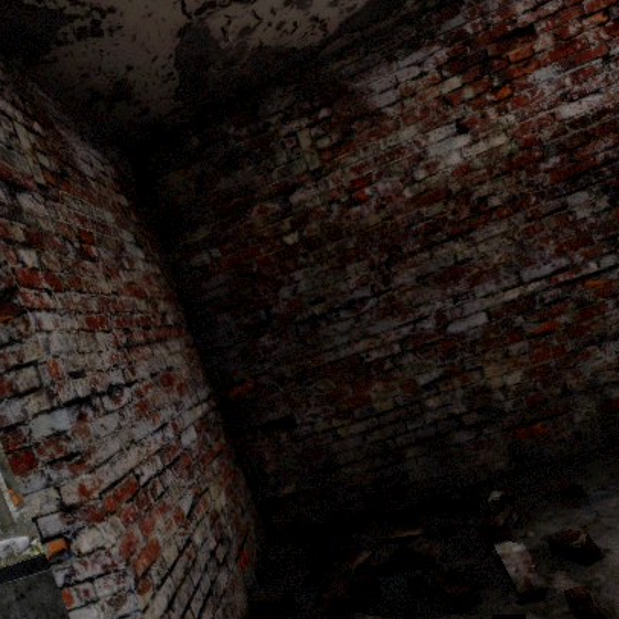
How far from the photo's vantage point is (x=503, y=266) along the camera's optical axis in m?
3.61

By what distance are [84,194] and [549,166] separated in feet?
9.83

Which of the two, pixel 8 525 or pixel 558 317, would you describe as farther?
pixel 8 525

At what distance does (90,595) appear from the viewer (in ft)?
5.50

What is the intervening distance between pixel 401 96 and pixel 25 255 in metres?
2.79

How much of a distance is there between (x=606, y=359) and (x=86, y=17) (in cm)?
371

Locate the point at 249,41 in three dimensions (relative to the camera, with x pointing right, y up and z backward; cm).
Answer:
(-38, 157, -308)

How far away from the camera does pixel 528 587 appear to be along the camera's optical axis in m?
2.14

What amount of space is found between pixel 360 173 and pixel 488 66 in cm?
105

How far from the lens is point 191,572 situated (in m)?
2.16

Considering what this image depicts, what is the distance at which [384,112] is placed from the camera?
3.66 metres

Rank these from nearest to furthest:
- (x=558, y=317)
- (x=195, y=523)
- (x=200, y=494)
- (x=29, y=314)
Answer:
(x=29, y=314) < (x=195, y=523) < (x=200, y=494) < (x=558, y=317)

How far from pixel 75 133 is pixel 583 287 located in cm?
341

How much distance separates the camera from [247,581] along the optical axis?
9.25ft

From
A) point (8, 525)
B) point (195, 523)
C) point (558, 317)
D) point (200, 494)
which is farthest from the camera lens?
point (8, 525)

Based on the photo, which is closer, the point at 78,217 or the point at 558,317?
the point at 78,217

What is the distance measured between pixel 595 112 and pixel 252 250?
7.98ft

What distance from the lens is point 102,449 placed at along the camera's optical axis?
1.83 meters

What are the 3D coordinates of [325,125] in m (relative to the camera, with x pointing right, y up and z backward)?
(0.09, 1.28, -3.68)

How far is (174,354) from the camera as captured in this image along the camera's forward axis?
308 cm

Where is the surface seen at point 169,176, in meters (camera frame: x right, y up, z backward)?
(-1.07, 0.98, -3.72)

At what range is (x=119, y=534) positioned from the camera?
172 centimetres

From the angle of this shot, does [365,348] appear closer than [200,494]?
No
